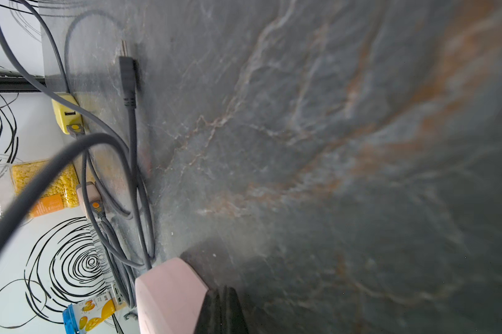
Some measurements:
Give me the side offset to the yellow charger cube near 66,116, measured from the fingertips.
(A) 21cm right
(B) 21cm left
Answer:
(B) 21cm left
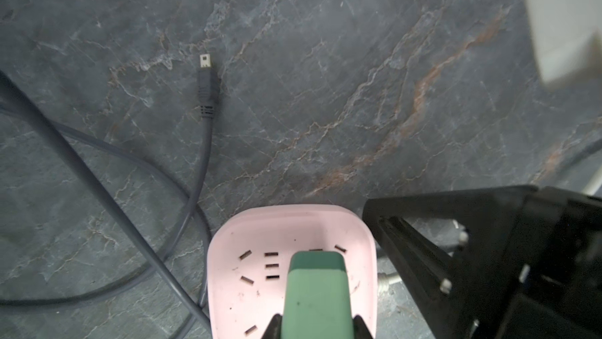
Give me the side offset to the plug near 207,77, measured from the fingertips.
(A) 6cm right
(B) 6cm left
Answer:
(B) 6cm left
